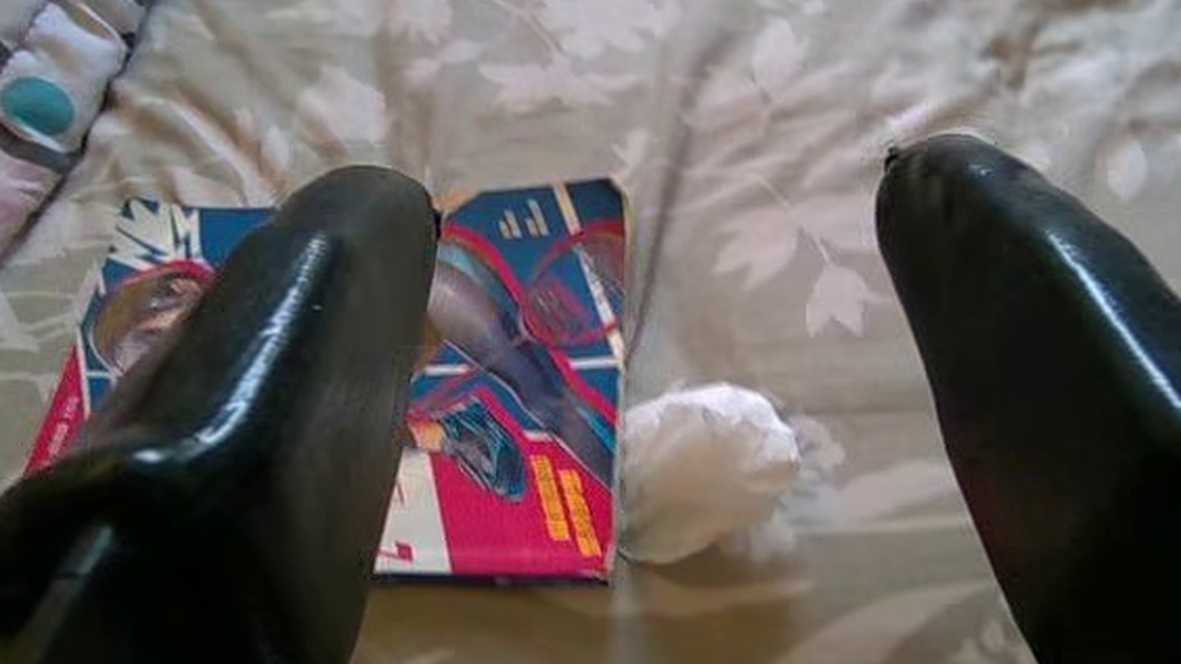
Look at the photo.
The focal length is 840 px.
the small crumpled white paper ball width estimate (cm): 6
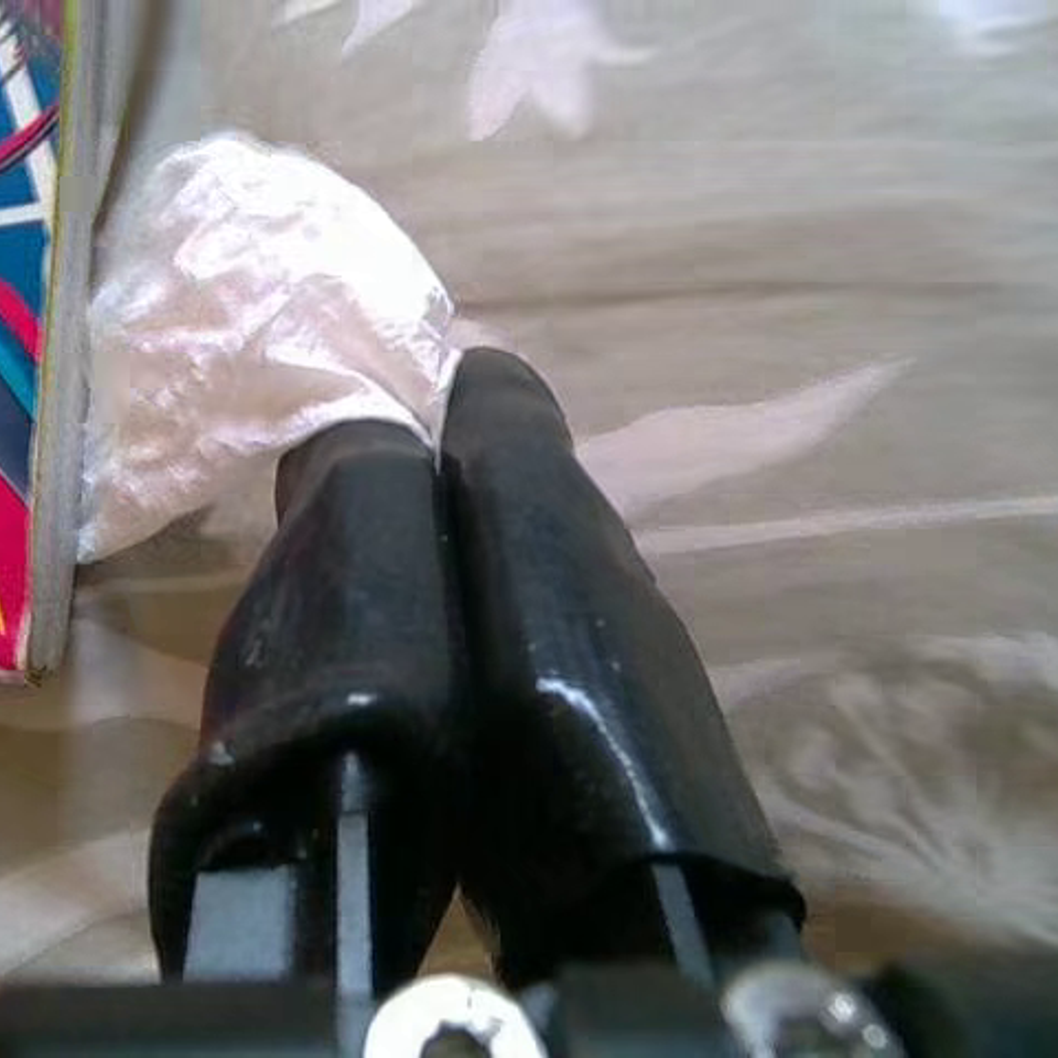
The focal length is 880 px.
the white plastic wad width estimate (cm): 4
